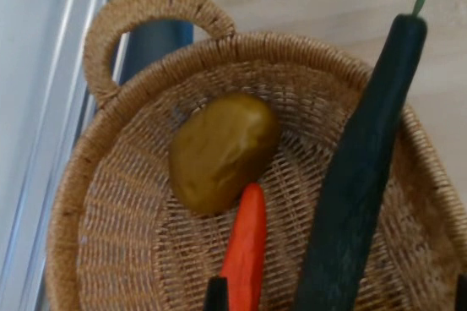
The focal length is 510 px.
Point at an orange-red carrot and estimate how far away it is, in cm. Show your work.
Pixel: (246, 258)
Endpoints: (224, 262), (264, 266)
Size in pixels = √((264 - 224)² + (266 - 262)²) = 40 px
True size ≈ 2.8 cm
Distance from the camera = focal length × true size / size in pixels = 510 × 2.8 / 40 = 35.7 cm
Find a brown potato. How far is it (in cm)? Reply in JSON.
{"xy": [223, 150], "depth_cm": 34.3}
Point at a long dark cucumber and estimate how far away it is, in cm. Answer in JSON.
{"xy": [353, 211], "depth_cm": 28.2}
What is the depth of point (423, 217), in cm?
31.5
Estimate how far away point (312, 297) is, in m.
0.295
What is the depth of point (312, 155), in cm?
37.4
